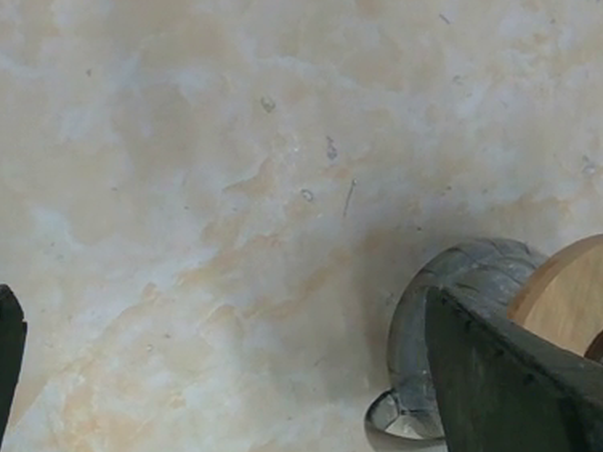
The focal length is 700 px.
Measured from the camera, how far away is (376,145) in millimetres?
347

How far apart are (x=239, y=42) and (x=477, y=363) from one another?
0.23 meters

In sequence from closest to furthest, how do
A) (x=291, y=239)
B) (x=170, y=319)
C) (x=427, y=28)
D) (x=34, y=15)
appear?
1. (x=34, y=15)
2. (x=170, y=319)
3. (x=291, y=239)
4. (x=427, y=28)

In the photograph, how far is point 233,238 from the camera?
1.051ft

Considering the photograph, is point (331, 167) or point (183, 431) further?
point (331, 167)

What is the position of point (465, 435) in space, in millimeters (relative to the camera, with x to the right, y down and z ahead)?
(29, 38, 129)

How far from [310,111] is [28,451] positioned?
0.20 meters

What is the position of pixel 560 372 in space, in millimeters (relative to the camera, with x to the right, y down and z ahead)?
(36, 21, 102)

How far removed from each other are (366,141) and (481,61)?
79 mm

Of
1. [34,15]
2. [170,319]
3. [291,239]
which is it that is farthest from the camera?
[291,239]

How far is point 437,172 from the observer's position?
0.36 m

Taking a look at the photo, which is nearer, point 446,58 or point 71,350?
point 71,350

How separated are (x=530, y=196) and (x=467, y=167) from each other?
4.2cm

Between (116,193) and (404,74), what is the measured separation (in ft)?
0.51

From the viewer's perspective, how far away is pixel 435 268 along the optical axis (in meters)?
0.35

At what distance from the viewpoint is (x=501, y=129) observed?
37.4 centimetres

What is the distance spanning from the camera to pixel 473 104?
1.204 ft

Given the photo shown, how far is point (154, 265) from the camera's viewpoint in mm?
306

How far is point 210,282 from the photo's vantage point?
31.7 cm

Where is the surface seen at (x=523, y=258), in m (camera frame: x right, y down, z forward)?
(0.111, 0.017, 0.365)

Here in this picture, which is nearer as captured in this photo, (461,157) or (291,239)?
(291,239)

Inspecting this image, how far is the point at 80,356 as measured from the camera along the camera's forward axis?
29.6 centimetres

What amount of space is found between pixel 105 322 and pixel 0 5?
142mm
